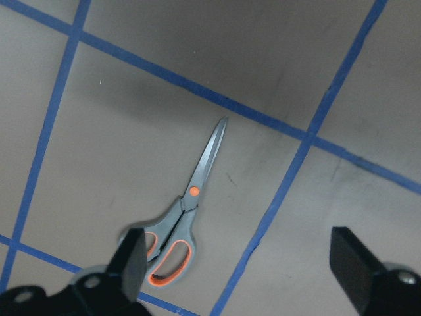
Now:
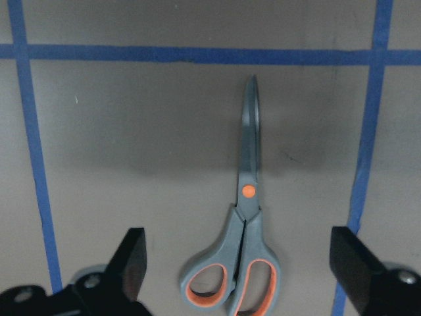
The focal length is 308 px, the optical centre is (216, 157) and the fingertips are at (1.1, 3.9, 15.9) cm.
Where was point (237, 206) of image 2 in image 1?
[182, 198]
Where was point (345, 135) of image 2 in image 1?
[271, 179]
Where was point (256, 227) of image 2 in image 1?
[189, 217]
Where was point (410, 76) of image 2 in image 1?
[324, 158]
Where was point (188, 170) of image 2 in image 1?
[158, 161]
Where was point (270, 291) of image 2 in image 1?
[182, 266]
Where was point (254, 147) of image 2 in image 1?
[209, 163]
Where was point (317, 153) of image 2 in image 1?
[249, 183]
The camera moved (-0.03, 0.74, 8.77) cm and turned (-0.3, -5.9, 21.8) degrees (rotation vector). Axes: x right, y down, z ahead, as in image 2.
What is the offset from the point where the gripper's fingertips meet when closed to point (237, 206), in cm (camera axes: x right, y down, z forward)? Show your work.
Same point in image 1: (182, 198)
Lens distortion: small
With the camera's turn undone = (182, 198) rotated by (0.3, 5.9, -21.8) degrees = (230, 200)
Shift in x = 230 - 237 = -7 px, too small to triangulate
Depth by eye ≈ 23.6 cm
Right of the camera = (x - centre x) * depth / focal length = (237 - 216) * 23.6 / 308 = 1.6 cm
Down from the camera = (y - centre y) * depth / focal length = (206 - 157) * 23.6 / 308 = 3.8 cm
From the fingertips = (right, down, depth) - fingertips = (1.6, 3.8, 23.6) - (1.1, 3.9, 15.9) = (0.5, -0.1, 7.7) cm
Between the fingers? no
